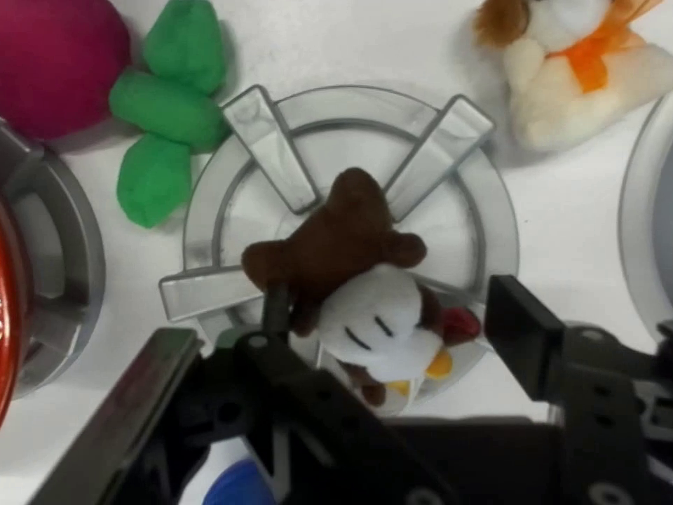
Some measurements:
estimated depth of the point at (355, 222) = 159 millimetres
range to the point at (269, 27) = 215 millimetres
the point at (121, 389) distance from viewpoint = 101 millimetres
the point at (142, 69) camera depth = 217 millimetres
